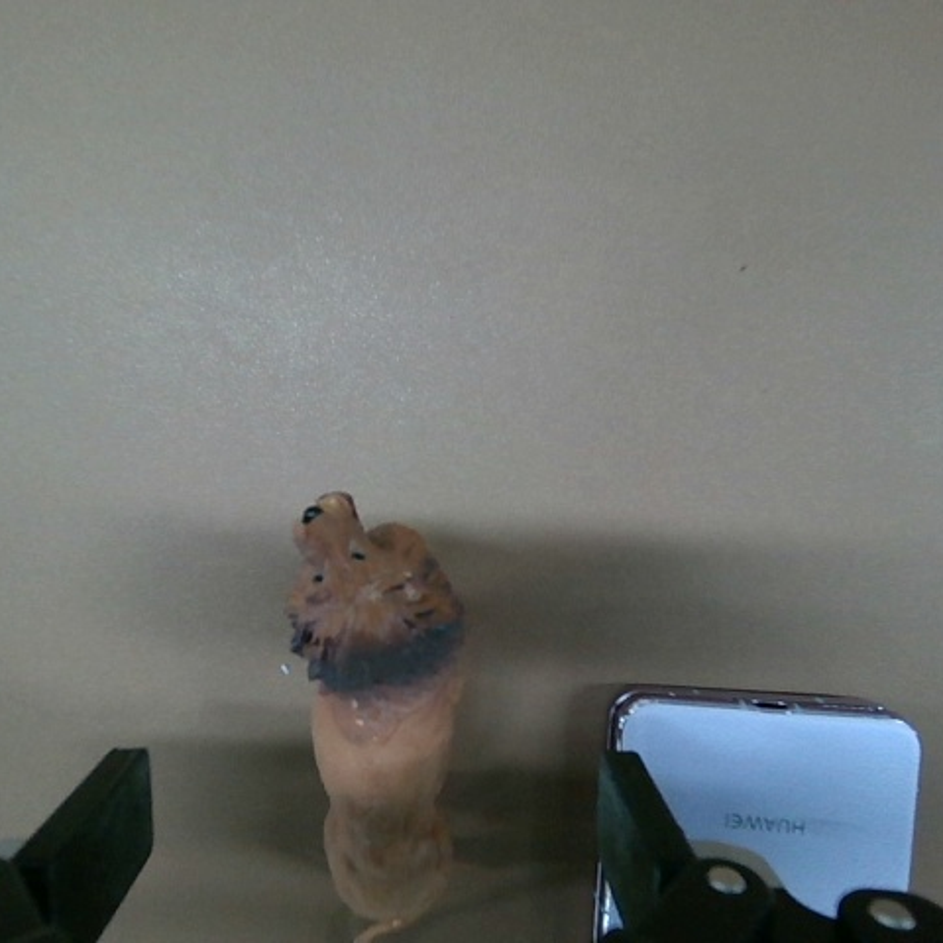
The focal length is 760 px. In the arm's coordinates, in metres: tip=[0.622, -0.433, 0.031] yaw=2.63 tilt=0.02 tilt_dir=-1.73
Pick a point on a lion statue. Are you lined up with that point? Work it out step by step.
Lion statue: at (380, 718)
Going straight down, the gripper lands at: (376, 767)
Error right in the image ≈ 0.002 m
Error up in the image ≈ 0.018 m
Image right, in the arm's axes = (cos(yaw), sin(yaw)) = (cos(2.63), sin(2.63)) = (-0.872, 0.490)
Image up, in the arm's axes = (-sin(yaw), cos(yaw)) = (-0.490, -0.872)
Move = error right × image right + error up × image up = 0.002 × (-0.872, 0.490) + 0.018 × (-0.490, -0.872) = (-0.011, -0.015) m
New position = tip + move = (0.622, -0.433) + (-0.011, -0.015) = (0.611, -0.448) m
Distance to move = √((-0.011)² + (-0.015)²) = 0.019 m
Lined up (within 0.02 m)? 0.019 < 0.02, so yes
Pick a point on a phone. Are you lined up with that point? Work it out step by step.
Phone: at (784, 798)
Going straight down, the gripper lands at: (376, 767)
Error right in the image ≈ 0.099 m
Error up in the image ≈ -0.021 m
Image right, in the arm's axes = (cos(yaw), sin(yaw)) = (cos(2.63), sin(2.63)) = (-0.872, 0.490)
Image up, in the arm's axes = (-sin(yaw), cos(yaw)) = (-0.490, -0.872)
Move = error right × image right + error up × image up = 0.099 × (-0.872, 0.490) + (-0.021) × (-0.490, -0.872) = (-0.076, 0.067) m
New position = tip + move = (0.622, -0.433) + (-0.076, 0.067) = (0.546, -0.366) m
Distance to move = √((-0.076)² + 0.067²) = 0.101 m
Lined up (within 0.02 m)? 0.101 ≥ 0.02, so no
